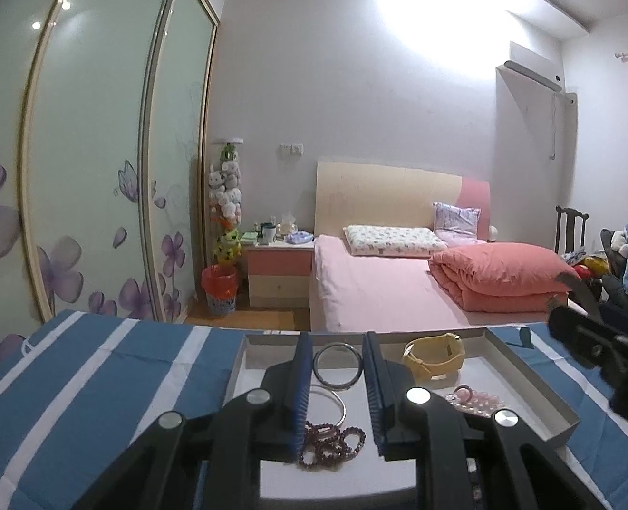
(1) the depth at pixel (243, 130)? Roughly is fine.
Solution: 205 cm
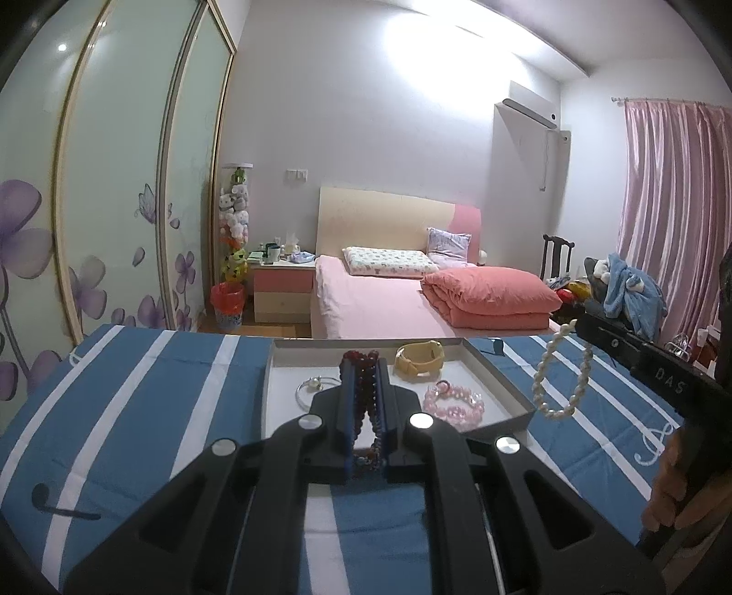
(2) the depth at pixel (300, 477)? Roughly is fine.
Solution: 6 cm
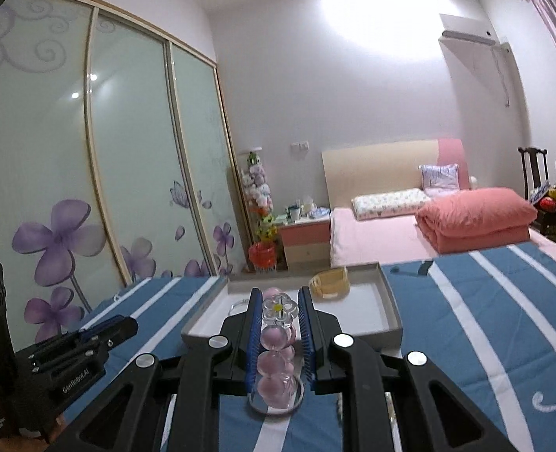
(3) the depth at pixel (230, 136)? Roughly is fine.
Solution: 237 cm
